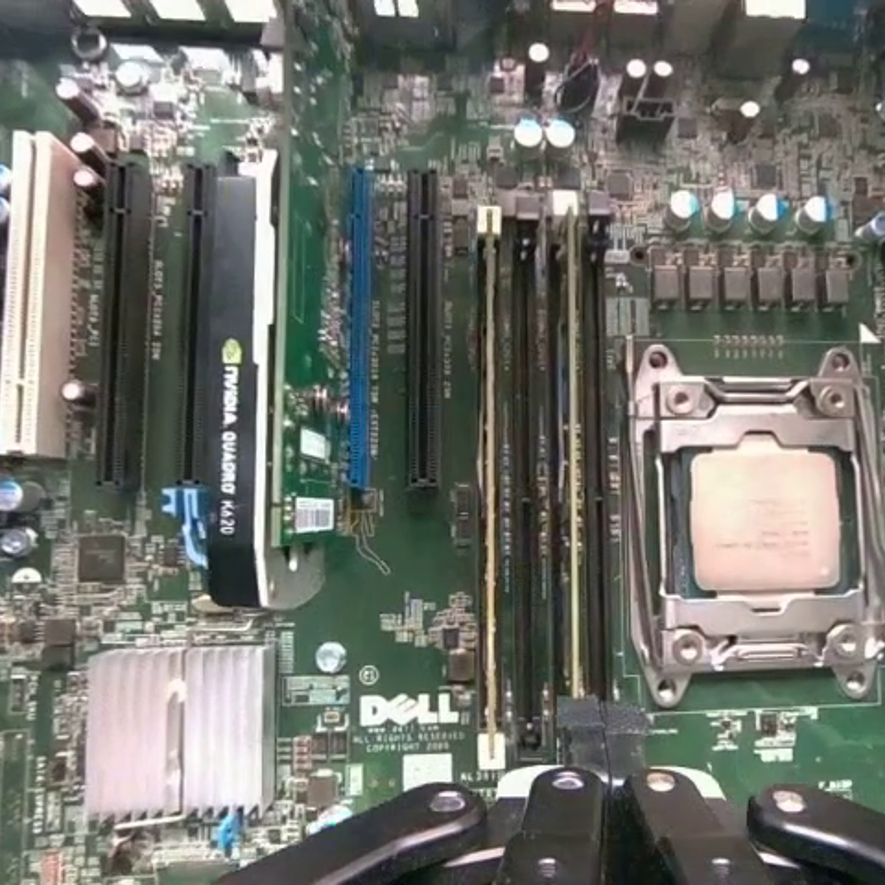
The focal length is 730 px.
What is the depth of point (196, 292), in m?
0.200
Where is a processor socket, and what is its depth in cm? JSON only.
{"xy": [762, 522], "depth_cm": 20.7}
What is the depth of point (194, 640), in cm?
19.7
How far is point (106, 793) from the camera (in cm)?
18.2
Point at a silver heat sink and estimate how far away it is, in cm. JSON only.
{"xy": [179, 729], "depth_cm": 18.6}
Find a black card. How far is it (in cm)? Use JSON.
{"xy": [235, 369], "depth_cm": 13.6}
